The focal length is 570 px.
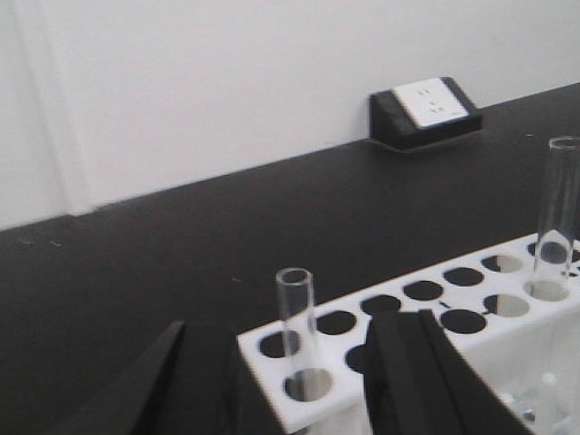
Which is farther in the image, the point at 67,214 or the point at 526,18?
the point at 526,18

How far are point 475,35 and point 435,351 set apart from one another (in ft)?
2.958

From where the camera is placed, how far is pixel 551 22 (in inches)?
37.83

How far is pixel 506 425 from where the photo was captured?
80mm

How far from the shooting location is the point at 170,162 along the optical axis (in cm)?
75.6

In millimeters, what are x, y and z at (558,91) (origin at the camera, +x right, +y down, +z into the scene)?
(475, -223, 1002)

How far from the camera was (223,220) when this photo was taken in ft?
2.150

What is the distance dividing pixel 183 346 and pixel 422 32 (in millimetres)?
837

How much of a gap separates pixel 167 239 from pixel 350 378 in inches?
15.57

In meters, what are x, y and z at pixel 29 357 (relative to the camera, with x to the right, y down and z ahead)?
(-0.208, 0.112, 0.462)

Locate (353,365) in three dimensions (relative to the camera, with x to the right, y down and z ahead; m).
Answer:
(0.033, 0.076, 0.291)

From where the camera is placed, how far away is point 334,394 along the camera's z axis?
10.23 inches

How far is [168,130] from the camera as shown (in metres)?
0.739

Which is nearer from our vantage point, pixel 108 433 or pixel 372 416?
pixel 108 433

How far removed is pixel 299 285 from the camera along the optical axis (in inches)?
9.62

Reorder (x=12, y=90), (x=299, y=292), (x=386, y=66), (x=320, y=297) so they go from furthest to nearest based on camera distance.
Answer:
1. (x=386, y=66)
2. (x=12, y=90)
3. (x=320, y=297)
4. (x=299, y=292)

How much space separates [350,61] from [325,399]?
25.38 inches

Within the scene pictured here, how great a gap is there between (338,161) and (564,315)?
0.514m

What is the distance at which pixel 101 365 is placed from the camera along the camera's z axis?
44.3 cm

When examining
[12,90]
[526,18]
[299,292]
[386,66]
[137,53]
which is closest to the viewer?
[299,292]

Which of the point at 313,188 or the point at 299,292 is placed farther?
the point at 313,188

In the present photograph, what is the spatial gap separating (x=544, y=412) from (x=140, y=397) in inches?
11.28

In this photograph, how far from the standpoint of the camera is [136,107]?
0.710 metres
